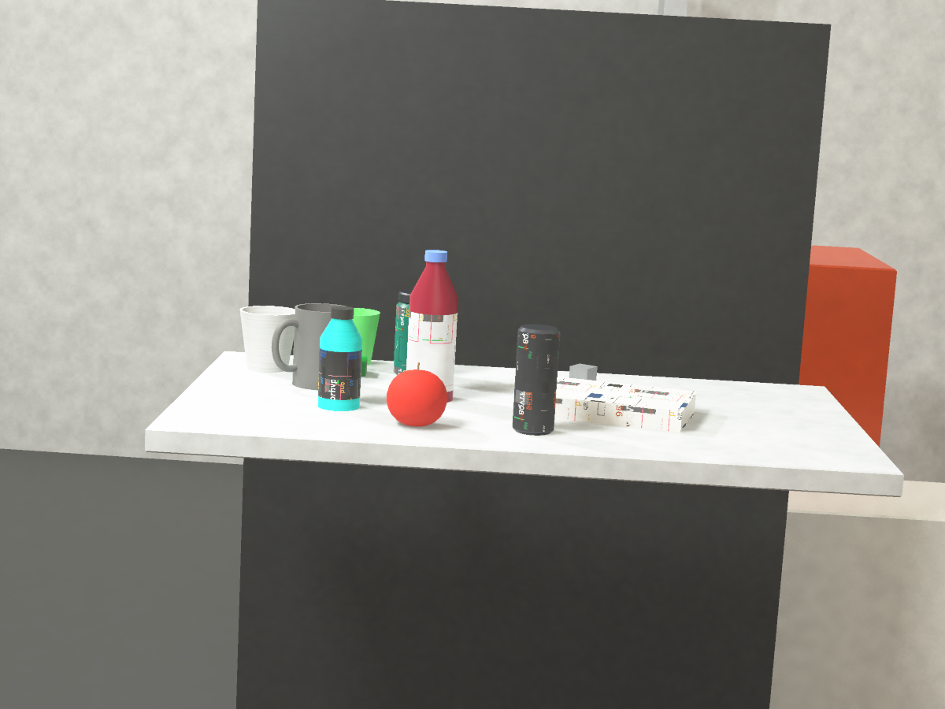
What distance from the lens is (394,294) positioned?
2822 millimetres

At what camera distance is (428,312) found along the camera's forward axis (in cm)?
223.7

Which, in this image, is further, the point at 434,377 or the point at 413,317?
the point at 413,317

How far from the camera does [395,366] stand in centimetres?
242.4

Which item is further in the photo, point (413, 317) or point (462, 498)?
point (462, 498)

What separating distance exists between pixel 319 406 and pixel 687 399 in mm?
490

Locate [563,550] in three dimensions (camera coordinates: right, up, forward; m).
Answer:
(0.157, -0.338, 2.892)

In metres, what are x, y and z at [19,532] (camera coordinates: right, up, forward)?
(-1.185, -0.464, 4.384)

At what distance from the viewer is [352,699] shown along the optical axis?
2.952m

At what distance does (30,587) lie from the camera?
12.985 ft

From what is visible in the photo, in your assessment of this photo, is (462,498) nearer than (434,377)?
No

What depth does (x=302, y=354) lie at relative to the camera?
7.559 ft

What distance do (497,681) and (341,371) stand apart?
96.7cm

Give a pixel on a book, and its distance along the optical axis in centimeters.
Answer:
(624, 404), 218.3 centimeters

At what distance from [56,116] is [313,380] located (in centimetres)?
302.6

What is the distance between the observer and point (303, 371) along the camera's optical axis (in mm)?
2307

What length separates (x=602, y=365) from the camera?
111.51 inches

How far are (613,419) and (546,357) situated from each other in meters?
0.160

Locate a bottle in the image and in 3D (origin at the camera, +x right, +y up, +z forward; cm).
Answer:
(340, 362), at (-17.1, -1.1, 216.9)
